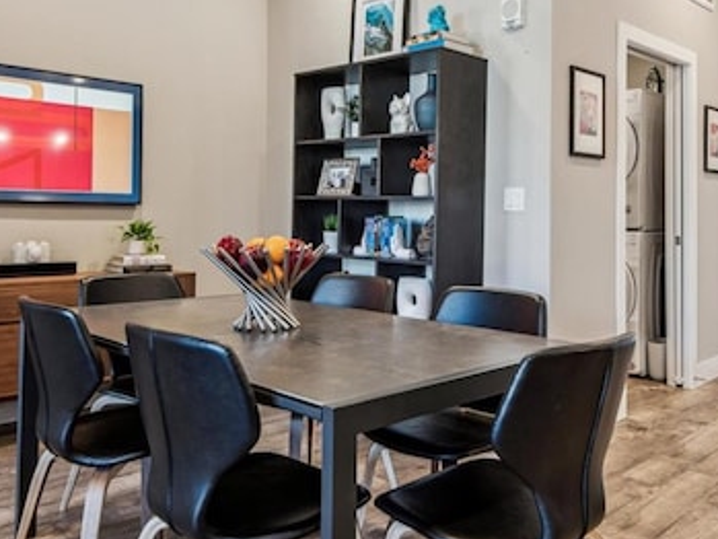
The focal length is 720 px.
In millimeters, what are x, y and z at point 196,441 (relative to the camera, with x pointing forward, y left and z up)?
(1411, 312, -327)

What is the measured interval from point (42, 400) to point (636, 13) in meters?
3.61

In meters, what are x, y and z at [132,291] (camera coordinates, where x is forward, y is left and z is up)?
(2.83, 0.88, -0.08)

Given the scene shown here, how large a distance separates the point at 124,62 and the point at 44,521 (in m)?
2.60

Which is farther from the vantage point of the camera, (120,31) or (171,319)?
(120,31)

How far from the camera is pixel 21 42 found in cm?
373

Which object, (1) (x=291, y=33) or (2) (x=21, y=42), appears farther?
(1) (x=291, y=33)

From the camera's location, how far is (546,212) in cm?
341

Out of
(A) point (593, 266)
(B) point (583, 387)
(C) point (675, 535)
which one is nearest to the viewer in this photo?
(B) point (583, 387)

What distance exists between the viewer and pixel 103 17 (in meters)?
4.02

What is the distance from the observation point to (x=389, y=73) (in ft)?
12.8

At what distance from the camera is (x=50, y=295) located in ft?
11.4

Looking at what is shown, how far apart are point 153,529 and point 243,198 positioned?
336 cm

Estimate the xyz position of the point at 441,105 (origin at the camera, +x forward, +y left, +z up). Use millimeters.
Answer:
(3404, -398, 792)

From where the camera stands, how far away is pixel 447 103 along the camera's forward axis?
342 cm

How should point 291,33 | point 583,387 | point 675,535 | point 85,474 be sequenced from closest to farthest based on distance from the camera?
point 583,387
point 675,535
point 85,474
point 291,33

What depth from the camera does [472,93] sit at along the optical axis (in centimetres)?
355

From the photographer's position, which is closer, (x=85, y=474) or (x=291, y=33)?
(x=85, y=474)

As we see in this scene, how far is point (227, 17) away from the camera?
15.1ft

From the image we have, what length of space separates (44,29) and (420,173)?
7.11 feet

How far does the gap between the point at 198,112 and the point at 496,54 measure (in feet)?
6.41

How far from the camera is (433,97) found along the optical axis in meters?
3.47

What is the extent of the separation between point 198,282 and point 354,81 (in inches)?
63.9
